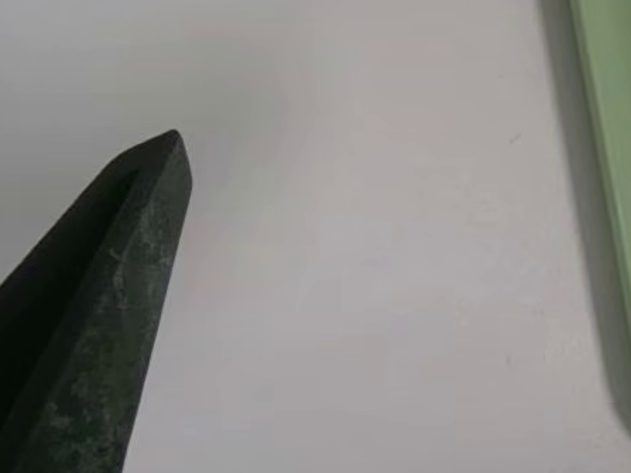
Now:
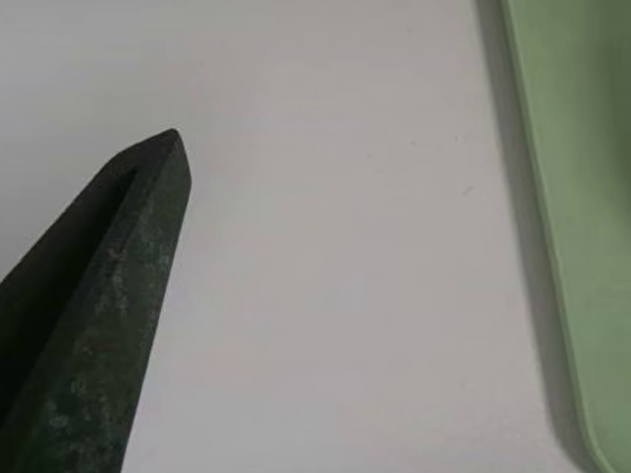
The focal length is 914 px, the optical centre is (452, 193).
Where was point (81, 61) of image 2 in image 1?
out of view
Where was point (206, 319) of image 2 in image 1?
[222, 289]
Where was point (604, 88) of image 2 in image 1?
out of view
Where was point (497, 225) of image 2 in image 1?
[549, 175]
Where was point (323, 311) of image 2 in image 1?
[354, 277]
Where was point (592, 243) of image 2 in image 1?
out of view
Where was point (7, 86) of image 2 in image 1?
out of view
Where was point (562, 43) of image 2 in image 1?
out of view
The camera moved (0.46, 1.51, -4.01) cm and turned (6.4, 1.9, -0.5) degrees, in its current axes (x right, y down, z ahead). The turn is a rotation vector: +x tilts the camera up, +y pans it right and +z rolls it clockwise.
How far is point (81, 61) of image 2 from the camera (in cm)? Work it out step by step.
Same point in image 1: out of view, so can't triangulate
Estimated depth ≈ 30.0 cm
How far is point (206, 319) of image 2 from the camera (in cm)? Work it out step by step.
Same point in image 1: (222, 289)
Lens distortion: small
Corrected for the turn = (222, 289) rotated by (-6.4, -1.9, 0.5) degrees = (184, 393)
Disparity in y = 393 - 319 = 74 px
Pixels from centre = 393 - 193 = 200 px
Depth = (focal length · move down - pixels from centre · move ahead) / disparity = (914 · 1.51 - 200 · (-4.01)) / 74 = (1380.14 - (-802)) / 74 = 2182.14 / 74 = 29.5 cm
